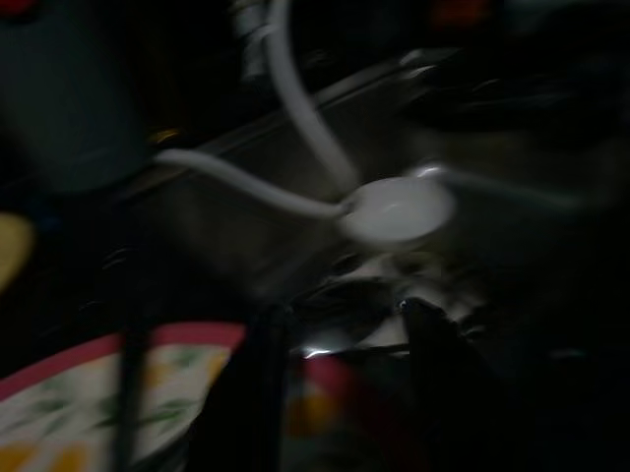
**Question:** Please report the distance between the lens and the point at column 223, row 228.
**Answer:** 43.3 centimetres

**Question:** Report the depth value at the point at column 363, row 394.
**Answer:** 11.9 centimetres

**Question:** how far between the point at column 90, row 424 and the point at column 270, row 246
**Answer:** 34.5 centimetres

